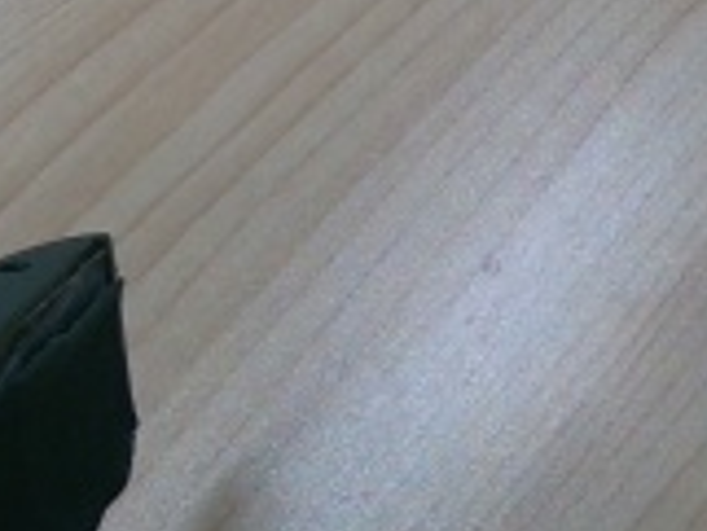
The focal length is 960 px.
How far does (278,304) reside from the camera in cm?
13.8

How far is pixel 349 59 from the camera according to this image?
0.160 m

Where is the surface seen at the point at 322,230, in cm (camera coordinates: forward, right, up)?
(14.3, -0.4, 0.5)

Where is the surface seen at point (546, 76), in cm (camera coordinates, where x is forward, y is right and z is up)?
(15.4, 3.2, 3.1)

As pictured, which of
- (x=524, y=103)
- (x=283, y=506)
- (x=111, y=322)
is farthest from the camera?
(x=524, y=103)

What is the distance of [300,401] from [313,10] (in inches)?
2.81

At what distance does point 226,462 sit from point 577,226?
0.199 feet

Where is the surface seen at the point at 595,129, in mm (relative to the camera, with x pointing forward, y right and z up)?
(148, 38, 21)

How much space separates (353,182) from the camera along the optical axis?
147 mm

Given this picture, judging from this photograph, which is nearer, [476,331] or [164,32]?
[476,331]

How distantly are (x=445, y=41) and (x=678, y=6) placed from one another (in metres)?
0.040

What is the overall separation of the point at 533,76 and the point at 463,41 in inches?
0.54

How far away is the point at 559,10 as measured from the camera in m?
0.161

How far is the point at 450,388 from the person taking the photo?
0.422ft

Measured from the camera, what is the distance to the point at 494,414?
0.126m

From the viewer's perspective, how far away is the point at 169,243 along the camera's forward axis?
14.5cm

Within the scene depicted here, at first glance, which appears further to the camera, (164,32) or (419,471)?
(164,32)

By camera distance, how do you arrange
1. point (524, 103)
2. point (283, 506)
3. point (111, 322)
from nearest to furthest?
point (111, 322) < point (283, 506) < point (524, 103)

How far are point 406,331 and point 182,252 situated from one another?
1.41 inches

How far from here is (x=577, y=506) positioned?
119mm

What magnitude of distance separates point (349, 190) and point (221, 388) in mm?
36

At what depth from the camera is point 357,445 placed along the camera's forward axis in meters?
0.126

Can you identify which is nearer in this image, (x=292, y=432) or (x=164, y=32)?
(x=292, y=432)
